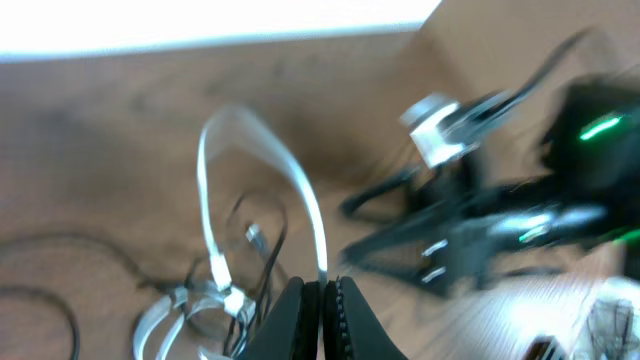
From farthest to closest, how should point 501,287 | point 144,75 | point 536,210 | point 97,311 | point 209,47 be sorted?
point 501,287, point 209,47, point 144,75, point 97,311, point 536,210

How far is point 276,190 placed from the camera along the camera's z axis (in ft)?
1.56

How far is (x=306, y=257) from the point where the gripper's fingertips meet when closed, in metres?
0.36

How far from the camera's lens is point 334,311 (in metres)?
0.08

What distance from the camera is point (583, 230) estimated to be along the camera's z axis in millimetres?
225

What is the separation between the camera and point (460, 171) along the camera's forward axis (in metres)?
0.24

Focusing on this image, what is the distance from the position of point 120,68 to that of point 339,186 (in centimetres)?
36.2

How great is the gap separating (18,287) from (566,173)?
47.4cm

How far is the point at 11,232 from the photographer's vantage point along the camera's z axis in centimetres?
32.3

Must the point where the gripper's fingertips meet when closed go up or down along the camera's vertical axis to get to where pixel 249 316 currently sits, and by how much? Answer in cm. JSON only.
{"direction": "down", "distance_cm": 12.9}

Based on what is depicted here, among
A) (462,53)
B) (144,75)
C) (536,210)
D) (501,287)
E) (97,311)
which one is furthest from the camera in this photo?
(462,53)

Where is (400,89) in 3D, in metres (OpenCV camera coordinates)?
(0.175, -0.203, 0.726)

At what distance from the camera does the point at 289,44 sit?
2.057ft

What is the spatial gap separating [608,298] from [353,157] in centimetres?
68.4

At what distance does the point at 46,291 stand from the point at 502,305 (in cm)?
65.8

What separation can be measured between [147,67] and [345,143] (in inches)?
13.01

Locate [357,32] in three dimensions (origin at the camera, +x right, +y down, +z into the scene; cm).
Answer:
(8.1, -34.2, 74.8)

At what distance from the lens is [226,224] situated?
1.385ft

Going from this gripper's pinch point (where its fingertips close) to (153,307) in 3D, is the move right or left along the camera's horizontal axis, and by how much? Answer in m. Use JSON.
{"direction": "left", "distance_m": 0.181}

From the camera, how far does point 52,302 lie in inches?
12.34

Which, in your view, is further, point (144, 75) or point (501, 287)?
point (501, 287)

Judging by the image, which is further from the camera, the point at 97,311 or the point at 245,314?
the point at 245,314

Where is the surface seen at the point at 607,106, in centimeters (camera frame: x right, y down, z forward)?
(16.1, -4.2, 18.1)

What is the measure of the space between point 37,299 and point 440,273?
0.37m

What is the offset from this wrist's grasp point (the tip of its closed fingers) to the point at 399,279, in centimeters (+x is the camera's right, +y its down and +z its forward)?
(5.4, 3.4, 12.7)

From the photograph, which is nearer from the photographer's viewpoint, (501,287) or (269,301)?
(269,301)

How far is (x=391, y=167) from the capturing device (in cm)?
60.4
